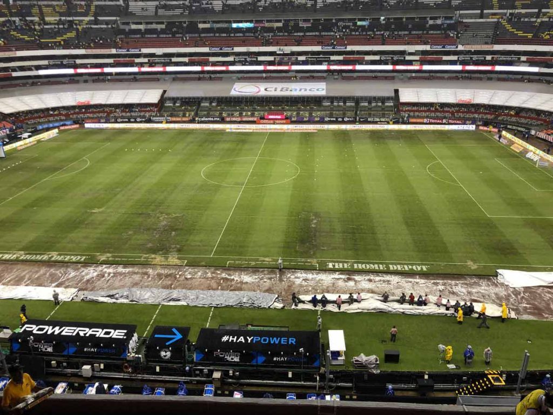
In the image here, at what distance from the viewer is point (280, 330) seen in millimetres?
23703

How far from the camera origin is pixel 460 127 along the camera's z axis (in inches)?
2985

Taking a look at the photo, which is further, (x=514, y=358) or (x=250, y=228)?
(x=250, y=228)

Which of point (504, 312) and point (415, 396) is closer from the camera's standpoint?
point (415, 396)

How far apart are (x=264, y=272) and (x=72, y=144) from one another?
51.0 meters

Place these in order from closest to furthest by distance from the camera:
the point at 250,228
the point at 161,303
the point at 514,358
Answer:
the point at 514,358
the point at 161,303
the point at 250,228

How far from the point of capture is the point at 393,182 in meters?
50.3

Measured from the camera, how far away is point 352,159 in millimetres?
59656

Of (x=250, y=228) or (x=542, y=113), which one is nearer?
(x=250, y=228)

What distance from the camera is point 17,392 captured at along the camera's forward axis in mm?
4934

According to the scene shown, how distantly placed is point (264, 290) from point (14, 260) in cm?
2121

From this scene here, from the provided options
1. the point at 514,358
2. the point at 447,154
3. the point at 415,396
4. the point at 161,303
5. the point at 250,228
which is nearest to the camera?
the point at 415,396

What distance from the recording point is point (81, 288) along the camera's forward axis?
31094 mm

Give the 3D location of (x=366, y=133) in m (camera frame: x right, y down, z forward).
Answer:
(16.04, -13.07, 74.50)

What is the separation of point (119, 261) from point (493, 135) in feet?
209

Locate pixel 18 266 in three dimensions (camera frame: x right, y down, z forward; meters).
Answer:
(-20.90, 4.74, 33.97)

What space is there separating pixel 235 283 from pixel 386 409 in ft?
91.3

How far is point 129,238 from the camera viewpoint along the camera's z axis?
38281 millimetres

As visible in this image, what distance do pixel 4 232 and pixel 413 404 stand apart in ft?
145

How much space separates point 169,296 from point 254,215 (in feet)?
47.8

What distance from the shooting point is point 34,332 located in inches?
910

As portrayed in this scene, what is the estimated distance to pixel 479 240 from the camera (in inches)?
1442

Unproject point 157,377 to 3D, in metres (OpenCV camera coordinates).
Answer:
(-6.28, 9.02, 22.25)
